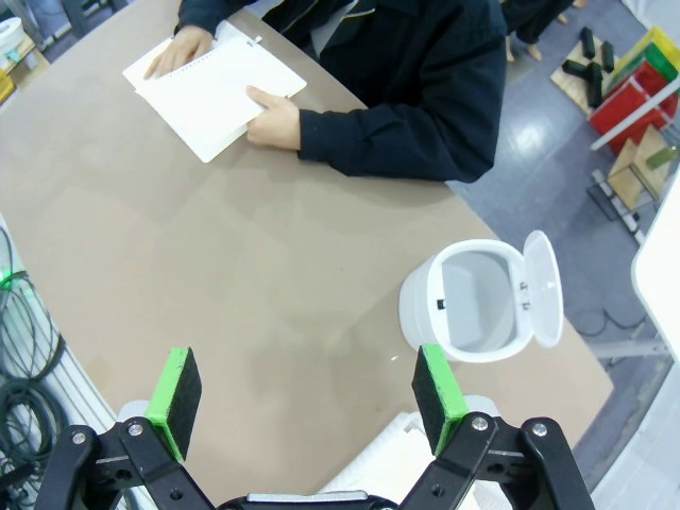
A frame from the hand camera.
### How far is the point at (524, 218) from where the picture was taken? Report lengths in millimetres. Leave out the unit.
1514

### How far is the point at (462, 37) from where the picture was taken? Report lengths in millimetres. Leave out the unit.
436

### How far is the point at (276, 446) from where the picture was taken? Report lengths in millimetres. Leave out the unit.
473

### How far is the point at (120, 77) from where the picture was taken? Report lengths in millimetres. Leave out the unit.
564

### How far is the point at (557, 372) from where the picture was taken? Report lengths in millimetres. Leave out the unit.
521

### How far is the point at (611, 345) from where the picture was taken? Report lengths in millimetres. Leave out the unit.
883

